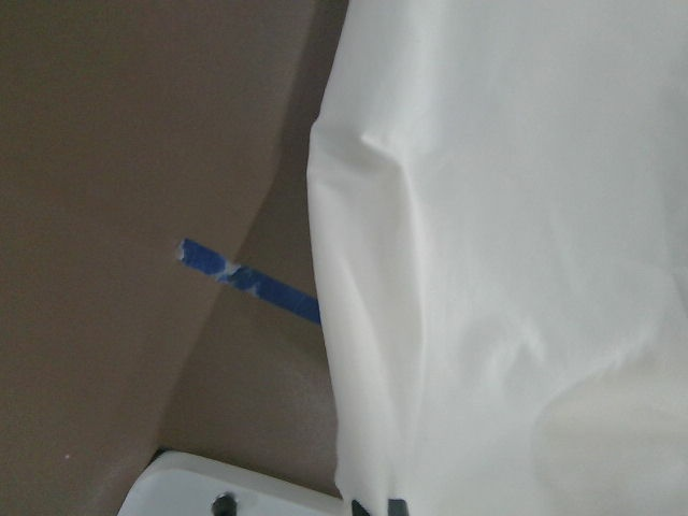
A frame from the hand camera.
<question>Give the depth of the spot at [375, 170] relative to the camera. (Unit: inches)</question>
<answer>8.0 in</answer>
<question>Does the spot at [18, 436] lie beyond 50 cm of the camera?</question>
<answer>no</answer>
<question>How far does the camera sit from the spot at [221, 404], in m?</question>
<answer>0.222 m</answer>
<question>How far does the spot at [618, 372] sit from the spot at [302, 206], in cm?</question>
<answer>16.1 cm</answer>
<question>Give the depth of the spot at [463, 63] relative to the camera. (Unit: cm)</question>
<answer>21.3 cm</answer>
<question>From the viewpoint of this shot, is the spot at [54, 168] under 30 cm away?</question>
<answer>yes</answer>
